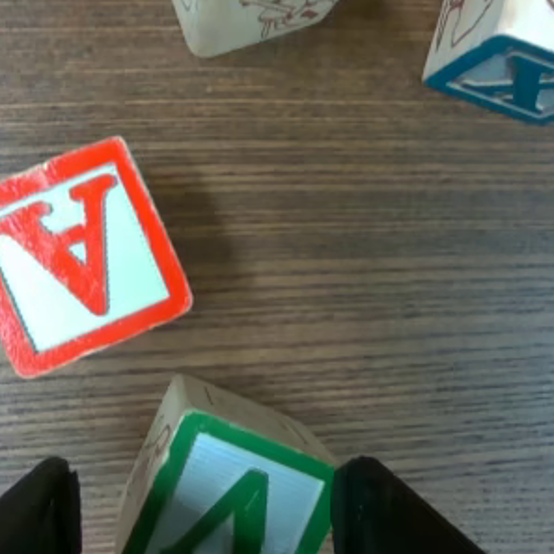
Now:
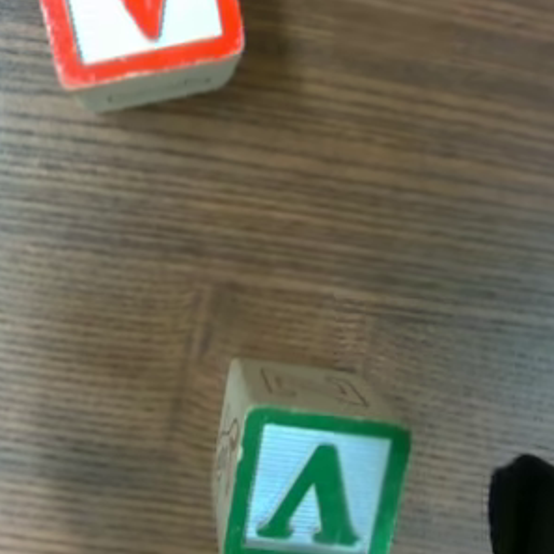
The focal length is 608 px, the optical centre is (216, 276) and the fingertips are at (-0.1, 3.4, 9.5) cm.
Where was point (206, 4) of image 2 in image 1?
[148, 271]
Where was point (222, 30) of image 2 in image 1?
[169, 292]
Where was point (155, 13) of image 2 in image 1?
[100, 289]
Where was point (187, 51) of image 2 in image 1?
[138, 318]
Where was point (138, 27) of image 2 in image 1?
[85, 304]
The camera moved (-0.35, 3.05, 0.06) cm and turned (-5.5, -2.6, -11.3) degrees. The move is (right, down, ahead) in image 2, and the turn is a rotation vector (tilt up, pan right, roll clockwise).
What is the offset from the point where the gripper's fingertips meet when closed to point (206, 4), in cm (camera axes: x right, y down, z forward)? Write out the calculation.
In image 1: (148, 271)
Lens distortion: small
Corrected for the turn = (148, 271) rotated by (5.5, 2.6, 11.3) degrees = (183, 202)
Shift in y = 202 - 4 = 198 px
Pixels from centre = 202 - 276 = -74 px
Depth = (focal length * move down - pixels from centre * move ahead) / shift = (608 * 3.05 - (-74) * 0.06) / 198 = (1854.4 - (-4.44)) / 198 = 1858.84 / 198 = 9.4 cm
Right of the camera = (x - centre x) * depth / focal length = (206 - 216) * 9.4 / 608 = -0.2 cm
Down from the camera = (y - centre y) * depth / focal length = (4 - 276) * 9.4 / 608 = -4.2 cm
Offset = (right, down, depth) - fingertips = (-0.2, -4.2, 9.4) - (-0.1, 3.4, 9.5) = (-0.1, -7.6, -0.1) cm
Would the fingertips close on that exact spot? no
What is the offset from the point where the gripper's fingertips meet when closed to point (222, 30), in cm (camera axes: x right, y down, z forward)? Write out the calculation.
In image 1: (169, 292)
Lens distortion: small
Corrected for the turn = (169, 292) rotated by (5.5, 2.6, 11.3) degrees = (200, 227)
Shift in y = 227 - 30 = 197 px
Pixels from centre = 227 - 276 = -49 px
Depth = (focal length * move down - pixels from centre * move ahead) / shift = (608 * 3.05 - (-49) * 0.06) / 197 = (1854.4 - (-2.94)) / 197 = 1857.34 / 197 = 9.4 cm
Right of the camera = (x - centre x) * depth / focal length = (222 - 216) * 9.4 / 608 = 0.1 cm
Down from the camera = (y - centre y) * depth / focal length = (30 - 276) * 9.4 / 608 = -3.8 cm
Offset = (right, down, depth) - fingertips = (0.1, -3.8, 9.4) - (-0.1, 3.4, 9.5) = (0.2, -7.2, -0.1) cm
Would the fingertips close on that exact spot? no
